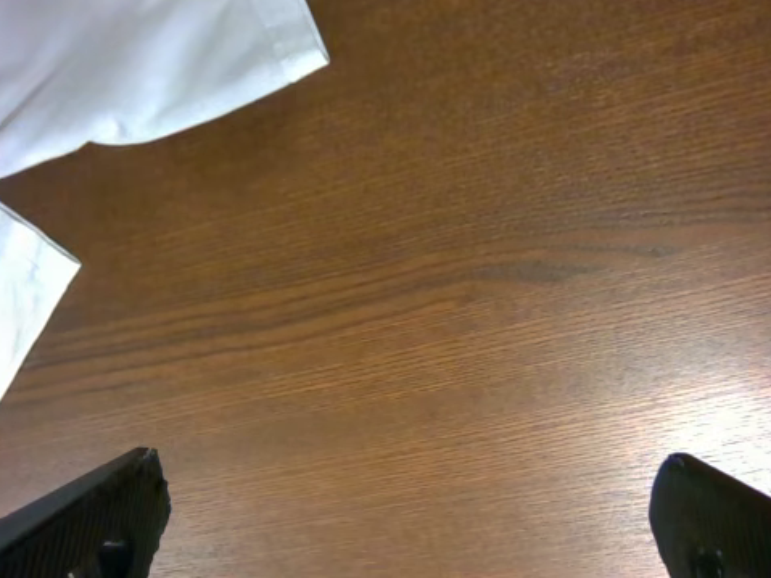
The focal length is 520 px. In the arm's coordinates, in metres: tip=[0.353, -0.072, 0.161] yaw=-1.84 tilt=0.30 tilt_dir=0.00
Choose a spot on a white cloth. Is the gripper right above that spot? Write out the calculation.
White cloth: pixel (39, 76)
Going straight down, the gripper lands at: (438, 309)
Gap right in the image ≈ -0.206 m
Gap up in the image ≈ 0.118 m
Image right, in the arm's axes = (cos(yaw), sin(yaw)) = (cos(-1.84), sin(-1.84)) = (-0.266, -0.964)
Image up, in the arm's axes = (-sin(yaw), cos(yaw)) = (0.964, -0.266)
Move = gap right × image right + gap up × image up = -0.206 × (-0.266, -0.964) + 0.118 × (0.964, -0.266) = (0.169, 0.167) m
New position = tip + move = (0.353, -0.072) + (0.169, 0.167) = (0.522, 0.095) m
Distance to move = √(0.169² + 0.167²) = 0.238 m
Lined up (within 0.02 m)? 0.238 ≥ 0.02, so no
